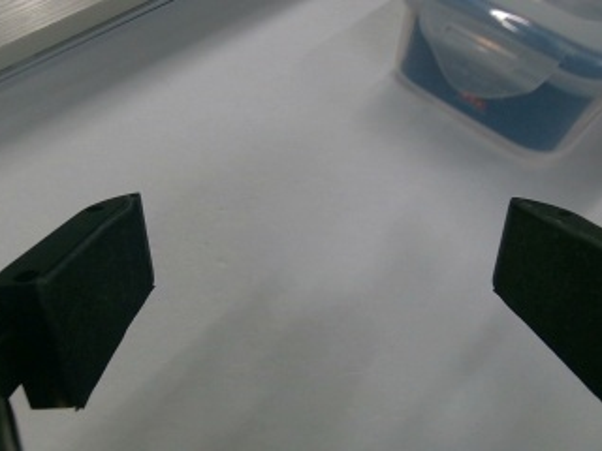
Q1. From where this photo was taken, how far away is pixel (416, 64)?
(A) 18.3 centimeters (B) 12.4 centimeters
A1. A

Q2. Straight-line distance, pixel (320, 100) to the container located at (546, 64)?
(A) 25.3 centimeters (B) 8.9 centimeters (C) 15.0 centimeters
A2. B

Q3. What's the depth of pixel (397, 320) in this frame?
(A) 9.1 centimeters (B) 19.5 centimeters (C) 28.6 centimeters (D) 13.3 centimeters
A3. D

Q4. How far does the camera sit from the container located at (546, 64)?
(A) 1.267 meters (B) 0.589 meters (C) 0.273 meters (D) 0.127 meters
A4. D

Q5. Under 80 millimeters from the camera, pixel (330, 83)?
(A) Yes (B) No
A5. B

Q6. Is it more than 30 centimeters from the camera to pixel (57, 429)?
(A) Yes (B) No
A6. B

